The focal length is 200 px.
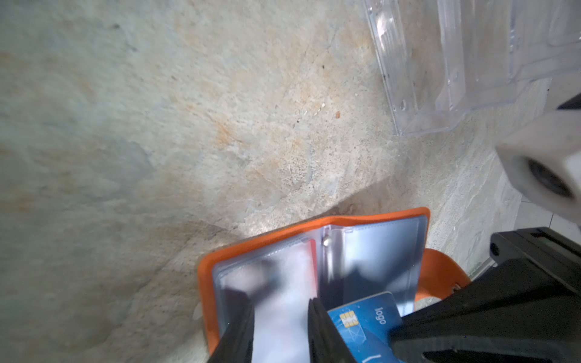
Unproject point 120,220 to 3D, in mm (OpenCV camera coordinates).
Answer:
(-56, 9, 71)

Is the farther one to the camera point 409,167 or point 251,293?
point 409,167

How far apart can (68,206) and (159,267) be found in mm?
35

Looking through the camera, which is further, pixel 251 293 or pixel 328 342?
pixel 251 293

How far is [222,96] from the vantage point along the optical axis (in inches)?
3.23

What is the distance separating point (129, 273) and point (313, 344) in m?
0.074

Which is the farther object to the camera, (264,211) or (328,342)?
(264,211)

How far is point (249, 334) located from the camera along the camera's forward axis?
7.9cm

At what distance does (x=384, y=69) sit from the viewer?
13.2 centimetres

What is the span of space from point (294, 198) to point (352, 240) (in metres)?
0.047

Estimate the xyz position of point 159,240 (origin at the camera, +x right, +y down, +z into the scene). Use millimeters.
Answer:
(-47, 17, 79)

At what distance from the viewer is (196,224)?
0.085 meters

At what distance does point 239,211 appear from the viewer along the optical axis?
95 millimetres

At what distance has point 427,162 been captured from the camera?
18.8cm

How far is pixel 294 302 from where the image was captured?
0.112 metres

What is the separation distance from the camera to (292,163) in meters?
0.106

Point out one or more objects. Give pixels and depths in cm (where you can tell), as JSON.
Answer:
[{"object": "clear acrylic rack", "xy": [472, 63]}, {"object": "blue credit card", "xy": [361, 317], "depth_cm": 11.6}, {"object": "red card", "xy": [311, 266], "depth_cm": 11.6}]

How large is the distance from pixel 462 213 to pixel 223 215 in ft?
1.058
